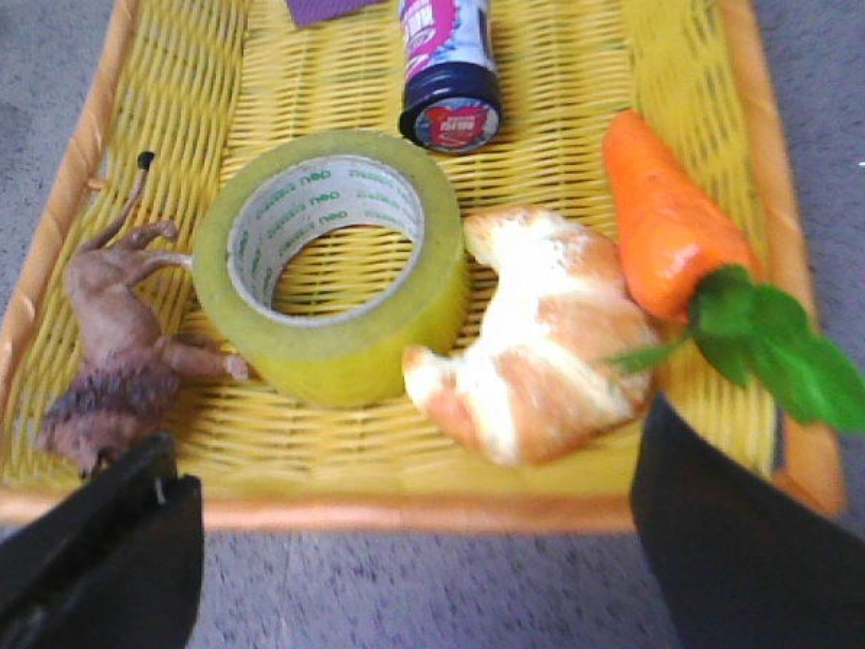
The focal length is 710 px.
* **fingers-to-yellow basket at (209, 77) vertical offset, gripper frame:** up 4 cm
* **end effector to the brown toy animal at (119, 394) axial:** 14 cm
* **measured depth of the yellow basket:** 40 cm
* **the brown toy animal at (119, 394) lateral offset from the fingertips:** left 11 cm
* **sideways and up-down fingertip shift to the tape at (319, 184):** left 4 cm and up 0 cm
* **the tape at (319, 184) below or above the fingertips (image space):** above
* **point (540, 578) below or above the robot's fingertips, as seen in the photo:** below
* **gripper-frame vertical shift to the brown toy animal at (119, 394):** down 6 cm
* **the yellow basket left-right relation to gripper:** left
